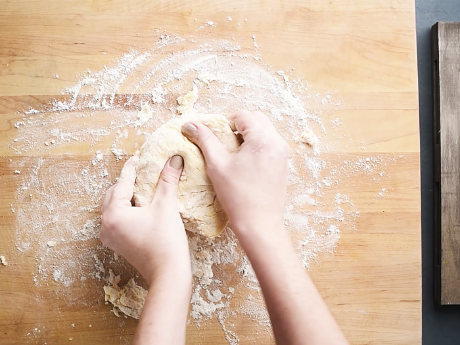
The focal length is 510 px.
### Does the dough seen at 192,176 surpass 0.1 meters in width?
yes

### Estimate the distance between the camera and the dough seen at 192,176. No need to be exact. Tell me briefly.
Roughly 0.57 meters.

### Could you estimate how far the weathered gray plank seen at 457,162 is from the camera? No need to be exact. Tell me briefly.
It's about 0.65 meters away.

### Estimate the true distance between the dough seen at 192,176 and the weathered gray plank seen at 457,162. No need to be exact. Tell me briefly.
I'd say 0.35 meters.

